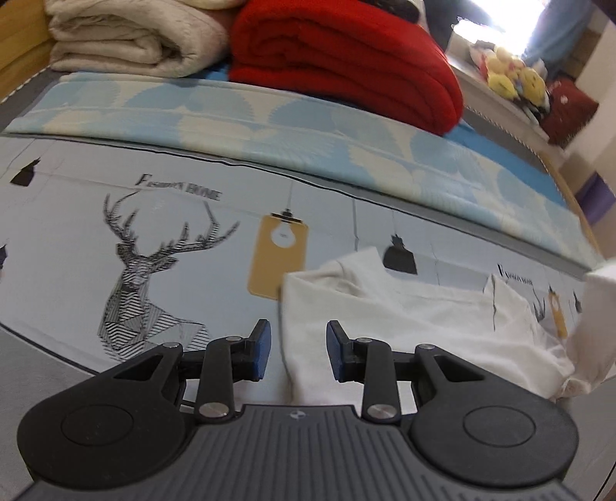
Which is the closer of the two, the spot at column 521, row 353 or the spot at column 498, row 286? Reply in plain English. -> The spot at column 521, row 353, it seems.
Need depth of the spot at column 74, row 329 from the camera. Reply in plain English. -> Depth: 22.3 centimeters.
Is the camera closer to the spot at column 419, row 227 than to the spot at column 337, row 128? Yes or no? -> Yes.
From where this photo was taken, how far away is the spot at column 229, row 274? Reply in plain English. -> Depth: 30.8 centimeters.
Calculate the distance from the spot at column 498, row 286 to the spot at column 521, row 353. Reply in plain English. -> The distance is about 12.6 centimeters.
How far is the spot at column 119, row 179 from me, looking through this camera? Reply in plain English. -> Estimated at 33.5 centimeters.
